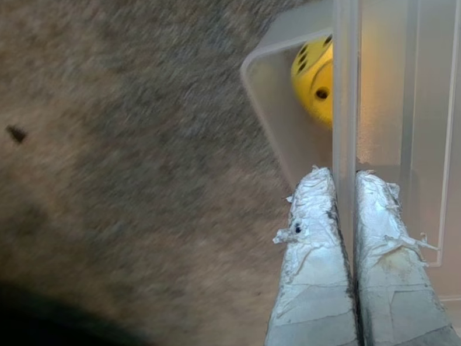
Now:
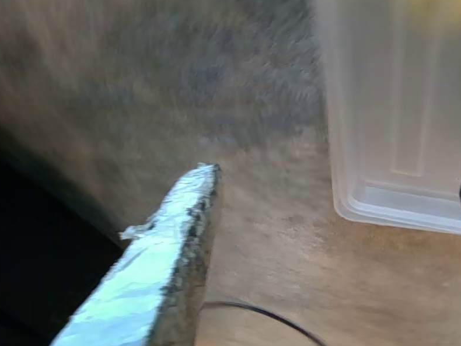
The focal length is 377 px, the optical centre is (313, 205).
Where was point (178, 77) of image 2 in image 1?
[169, 202]
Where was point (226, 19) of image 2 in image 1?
[199, 151]
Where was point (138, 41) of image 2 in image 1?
[130, 186]
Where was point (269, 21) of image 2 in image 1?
[233, 143]
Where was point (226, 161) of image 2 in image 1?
[225, 253]
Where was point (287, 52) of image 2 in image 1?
[253, 160]
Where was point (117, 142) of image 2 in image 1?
[127, 267]
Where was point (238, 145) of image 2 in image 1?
[232, 237]
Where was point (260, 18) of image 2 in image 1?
[225, 144]
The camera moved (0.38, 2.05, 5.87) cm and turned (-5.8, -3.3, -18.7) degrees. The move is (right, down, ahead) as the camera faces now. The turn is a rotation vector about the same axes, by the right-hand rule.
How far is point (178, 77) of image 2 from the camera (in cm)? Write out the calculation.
Match in image 1: (169, 202)
Lens distortion: small
Corrected for the turn = (169, 202) rotated by (5.8, 3.3, 18.7) degrees = (206, 122)
Shift in y = 122 - 77 = 45 px
Pixels from centre = 122 - 205 = -83 px
Depth = (focal length * move down - pixels from centre * move ahead) / shift = (377 * 2.05 - (-83) * 5.87) / 45 = (772.85 - (-487.21)) / 45 = 1260.06 / 45 = 28.0 cm
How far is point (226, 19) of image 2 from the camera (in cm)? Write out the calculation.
Match in image 1: (199, 151)
Lens distortion: small
Corrected for the turn = (199, 151) rotated by (5.8, 3.3, 18.7) degrees = (249, 82)
Shift in y = 82 - 19 = 63 px
Pixels from centre = 82 - 205 = -123 px
Depth = (focal length * move down - pixels from centre * move ahead) / shift = (377 * 2.05 - (-123) * 5.87) / 63 = (772.85 - (-722.01)) / 63 = 1494.86 / 63 = 23.7 cm
